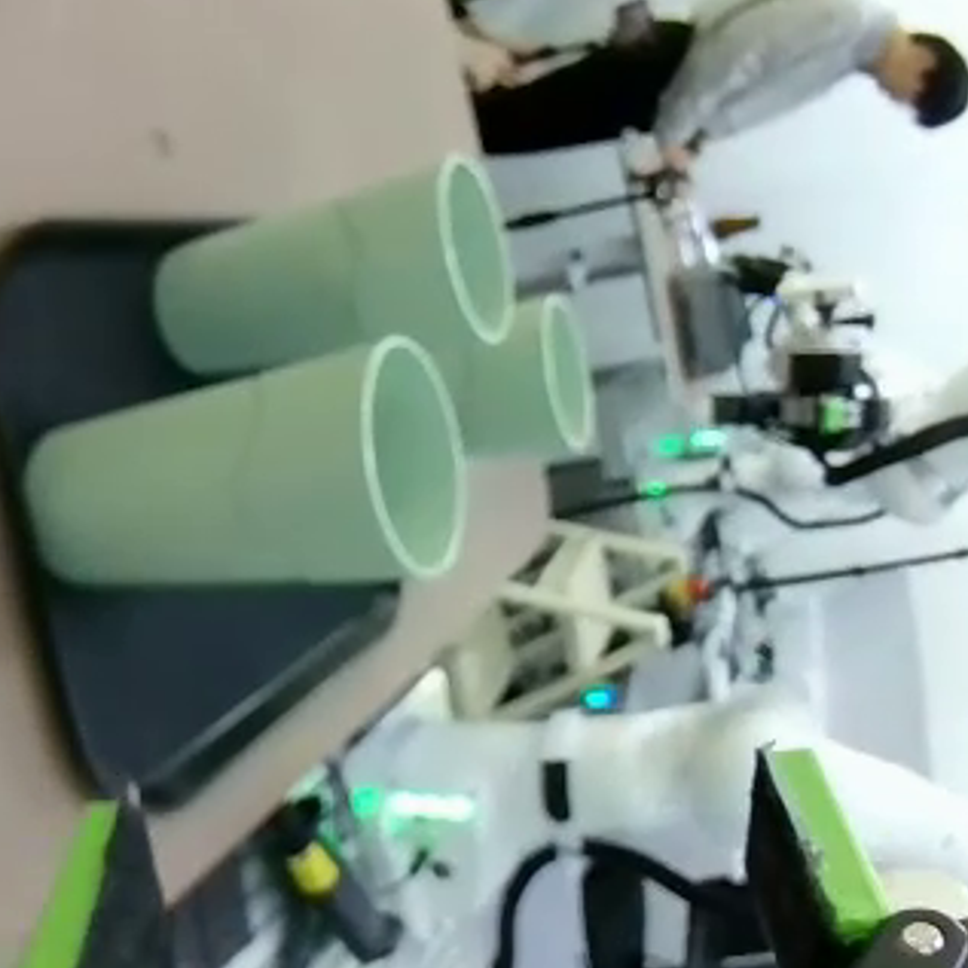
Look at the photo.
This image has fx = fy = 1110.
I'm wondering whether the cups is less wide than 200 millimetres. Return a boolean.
True
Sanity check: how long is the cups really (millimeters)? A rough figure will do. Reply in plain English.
The estimate for the length of the cups is 174 millimetres.
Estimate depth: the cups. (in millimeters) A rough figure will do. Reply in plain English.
The depth of the cups is 379 millimetres.
